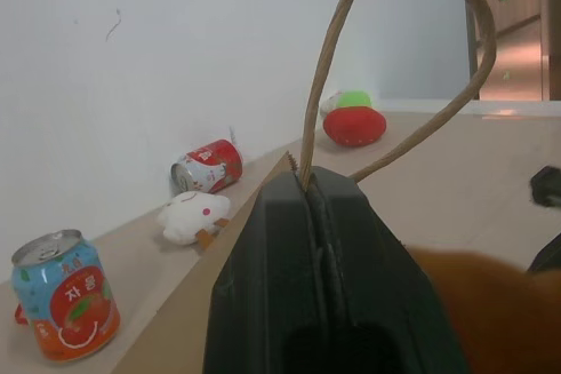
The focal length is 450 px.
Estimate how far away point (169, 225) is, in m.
0.496
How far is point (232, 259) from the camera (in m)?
0.072
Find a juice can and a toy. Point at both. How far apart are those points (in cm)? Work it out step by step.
Juice can: pixel (58, 276), depth ≈ 33.0 cm
Toy: pixel (195, 215), depth ≈ 49.2 cm
Offset in the image plane ≈ 8.1 cm
Depth offset = 49.2 - 33.0 = 16.2 cm
Straight-line distance = √(offset in the image plane² + depth offset²) = √(8.1² + 16.2²) = 18.1 cm
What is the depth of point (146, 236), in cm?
57.0
